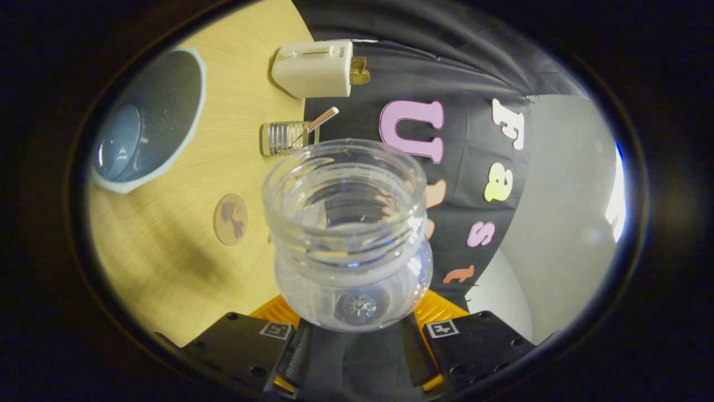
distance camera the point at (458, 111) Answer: 707 mm or so.
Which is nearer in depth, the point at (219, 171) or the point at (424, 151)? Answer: The nearer one is the point at (219, 171).
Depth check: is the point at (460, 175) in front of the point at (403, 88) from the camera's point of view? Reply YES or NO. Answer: NO
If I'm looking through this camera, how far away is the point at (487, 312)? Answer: That's 64 mm.
